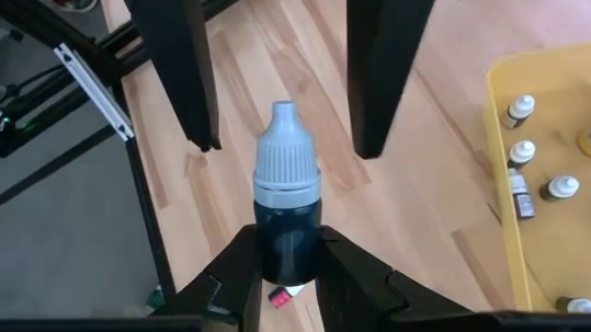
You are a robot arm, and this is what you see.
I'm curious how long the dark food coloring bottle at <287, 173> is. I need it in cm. 4.7 cm.
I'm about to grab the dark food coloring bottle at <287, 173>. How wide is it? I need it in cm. 1.6 cm.
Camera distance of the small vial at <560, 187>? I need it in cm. 29.7 cm.
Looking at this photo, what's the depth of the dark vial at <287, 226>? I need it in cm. 8.9 cm.
